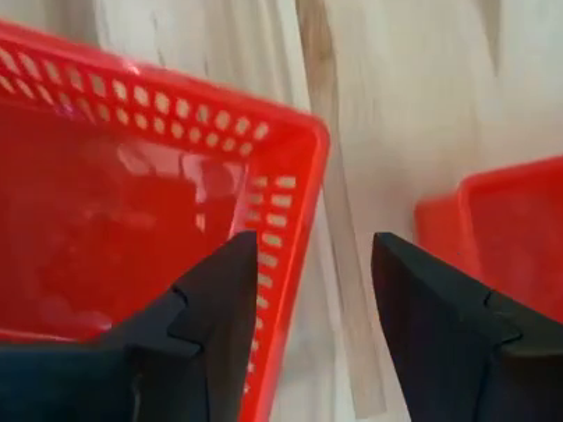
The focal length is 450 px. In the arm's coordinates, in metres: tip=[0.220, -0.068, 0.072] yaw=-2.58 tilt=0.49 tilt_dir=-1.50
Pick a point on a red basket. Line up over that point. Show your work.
Red basket: pixel (71, 199)
Spot straight below the gripper: (290, 245)
Gap right in the image ≈ -0.074 m
Gap up in the image ≈ 0.015 m
Image right, in the arm's axes = (cos(yaw), sin(yaw)) = (cos(-2.58), sin(-2.58)) = (-0.846, -0.533)
Image up, in the arm's axes = (-sin(yaw), cos(yaw)) = (0.533, -0.846)
Move = gap right × image right + gap up × image up = -0.074 × (-0.846, -0.533) + 0.015 × (0.533, -0.846) = (0.071, 0.027) m
New position = tip + move = (0.220, -0.068) + (0.071, 0.027) = (0.291, -0.041) m
Distance to move = √(0.071² + 0.027²) = 0.076 m
Lined up to begin with (within 0.02 m)? 0.076 ≥ 0.02, so no
